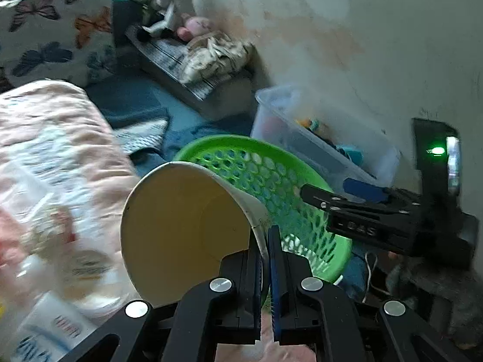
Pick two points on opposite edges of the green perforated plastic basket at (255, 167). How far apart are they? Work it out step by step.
Real size ≈ 26.5 cm
Opposite edges: (210, 136), (350, 252)
Size in pixels = sqrt((350 - 210)^2 + (252 - 136)^2) = 182 px
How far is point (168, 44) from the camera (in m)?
1.038
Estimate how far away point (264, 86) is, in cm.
107.1
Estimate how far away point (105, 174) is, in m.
0.292
